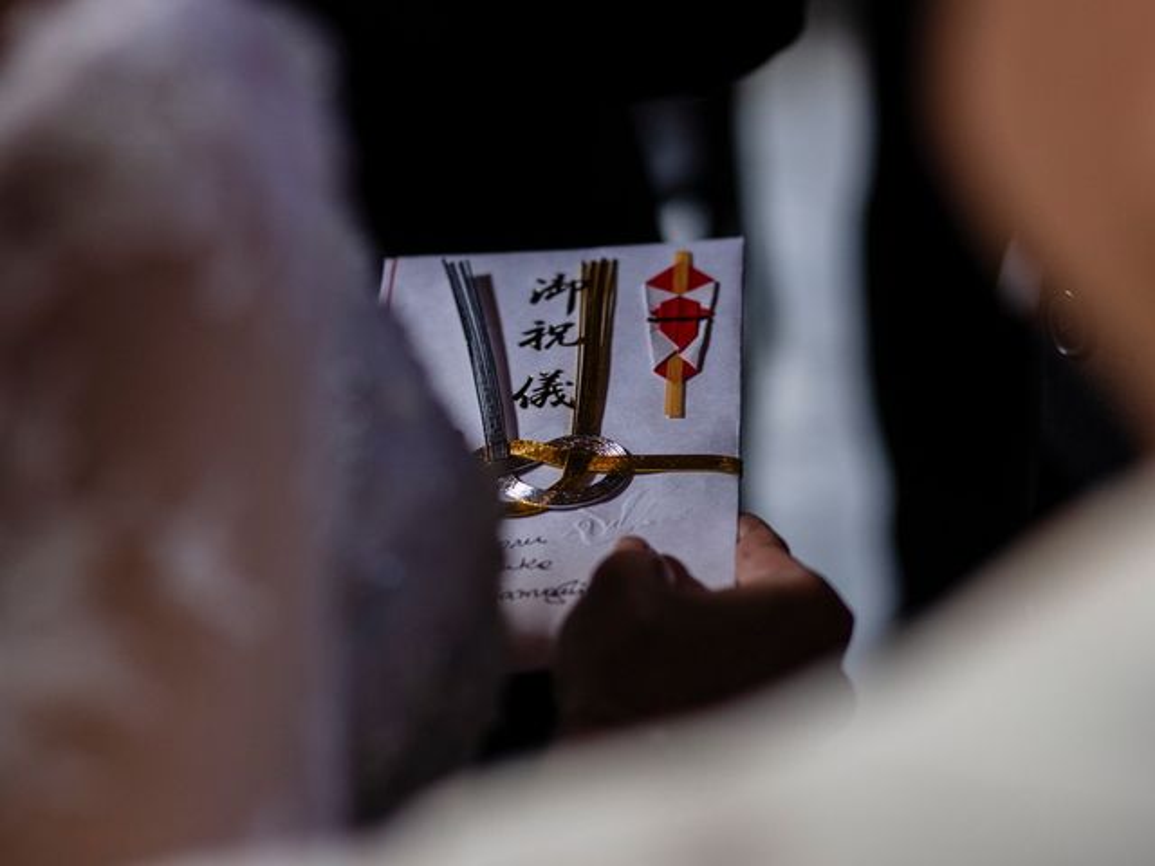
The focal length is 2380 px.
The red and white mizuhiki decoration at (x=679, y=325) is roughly 18 mm across.
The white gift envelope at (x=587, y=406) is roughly 109 mm across.
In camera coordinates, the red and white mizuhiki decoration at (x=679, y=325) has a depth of 731 mm.
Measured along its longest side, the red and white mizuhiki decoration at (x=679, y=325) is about 51 mm.
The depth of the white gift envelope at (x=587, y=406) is 716 mm.
